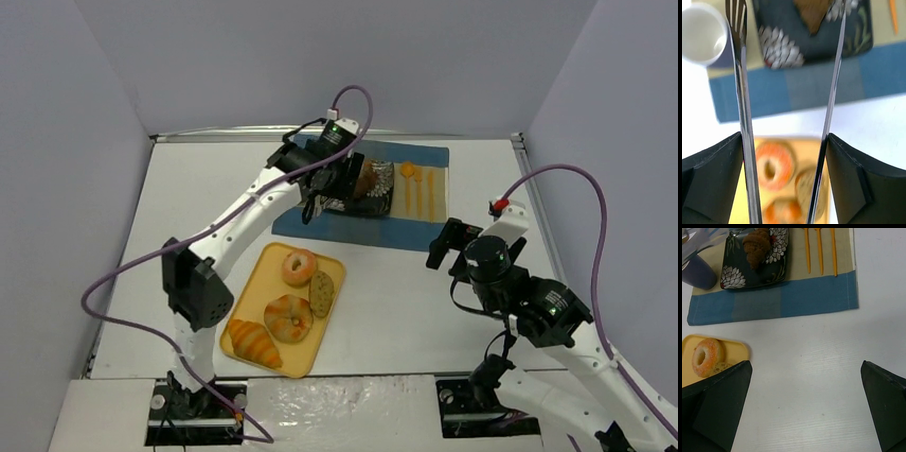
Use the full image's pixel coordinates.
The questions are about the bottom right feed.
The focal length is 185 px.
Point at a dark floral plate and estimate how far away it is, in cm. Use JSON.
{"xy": [771, 272], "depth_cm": 46.5}
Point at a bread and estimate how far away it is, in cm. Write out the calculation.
Pixel: (756, 246)
Endpoints: (744, 250), (770, 246)
Apparent size = √((770 − 744)² + (250 − 246)²) = 26 px
Actual size ≈ 6.7 cm
Distance = focal length × actual size ÷ apparent size = 185 × 6.7 ÷ 26 = 47.7 cm
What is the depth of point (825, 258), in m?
0.442
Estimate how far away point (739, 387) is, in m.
0.123
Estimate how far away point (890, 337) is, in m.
0.365
